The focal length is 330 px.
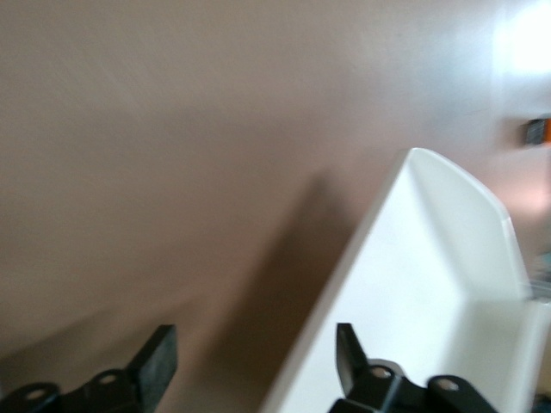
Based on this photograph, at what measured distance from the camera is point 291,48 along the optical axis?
0.891 ft

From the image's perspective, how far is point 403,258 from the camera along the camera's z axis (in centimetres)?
30.9

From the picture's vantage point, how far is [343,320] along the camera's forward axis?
9.74 inches

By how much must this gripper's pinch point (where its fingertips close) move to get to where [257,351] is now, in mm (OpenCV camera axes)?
(-7, 57, 116)

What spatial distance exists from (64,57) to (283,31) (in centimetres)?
16.2

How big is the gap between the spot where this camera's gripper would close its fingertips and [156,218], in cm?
9.9

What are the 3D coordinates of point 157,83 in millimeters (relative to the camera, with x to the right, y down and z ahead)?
(-74, -77, 202)

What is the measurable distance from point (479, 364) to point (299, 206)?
25.1 centimetres

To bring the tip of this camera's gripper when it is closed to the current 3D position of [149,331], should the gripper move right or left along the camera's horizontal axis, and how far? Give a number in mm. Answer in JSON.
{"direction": "left", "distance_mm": 73}

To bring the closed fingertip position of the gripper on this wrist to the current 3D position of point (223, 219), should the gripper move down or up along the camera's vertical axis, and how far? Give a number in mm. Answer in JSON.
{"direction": "up", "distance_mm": 55}

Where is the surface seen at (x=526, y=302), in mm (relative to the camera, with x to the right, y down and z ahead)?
(267, 99, 356)

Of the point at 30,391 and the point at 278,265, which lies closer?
the point at 30,391

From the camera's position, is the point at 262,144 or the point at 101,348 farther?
the point at 262,144

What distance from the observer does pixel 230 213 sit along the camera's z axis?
0.813 feet

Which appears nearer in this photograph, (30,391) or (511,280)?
(30,391)

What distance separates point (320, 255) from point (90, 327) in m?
0.200

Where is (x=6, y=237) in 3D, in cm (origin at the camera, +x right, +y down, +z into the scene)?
(-13.2, 1.3, 16.1)

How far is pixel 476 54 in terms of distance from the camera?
0.524 meters

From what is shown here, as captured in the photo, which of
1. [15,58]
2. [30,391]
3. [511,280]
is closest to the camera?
[30,391]

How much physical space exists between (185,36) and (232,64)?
0.037 metres

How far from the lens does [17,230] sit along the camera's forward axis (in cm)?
16.3

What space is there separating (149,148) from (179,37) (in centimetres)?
7.3

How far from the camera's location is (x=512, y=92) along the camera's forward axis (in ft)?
2.191

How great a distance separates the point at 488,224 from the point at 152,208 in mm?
309

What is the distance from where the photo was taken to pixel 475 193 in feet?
1.003

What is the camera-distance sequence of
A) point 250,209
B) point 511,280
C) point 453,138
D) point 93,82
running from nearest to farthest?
1. point 93,82
2. point 250,209
3. point 511,280
4. point 453,138

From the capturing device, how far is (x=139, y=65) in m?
0.194
